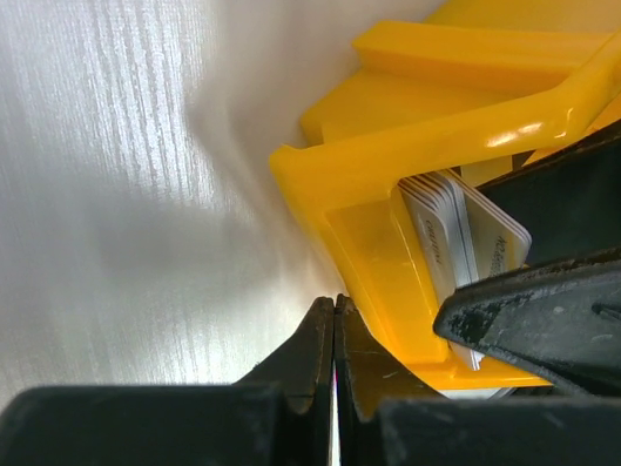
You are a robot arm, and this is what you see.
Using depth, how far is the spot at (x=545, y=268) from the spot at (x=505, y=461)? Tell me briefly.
Just about 3.1 inches.
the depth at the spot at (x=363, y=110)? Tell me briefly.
About 5.0 inches from the camera.
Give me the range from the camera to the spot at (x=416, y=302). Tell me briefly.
Roughly 5.5 inches from the viewpoint.
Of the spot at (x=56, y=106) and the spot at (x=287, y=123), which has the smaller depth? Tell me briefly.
Looks like the spot at (x=56, y=106).
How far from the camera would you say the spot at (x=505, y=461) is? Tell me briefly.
About 1.2 inches from the camera.
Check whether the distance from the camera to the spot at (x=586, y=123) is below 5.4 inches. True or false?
True.
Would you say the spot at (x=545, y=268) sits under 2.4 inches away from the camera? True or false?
False.
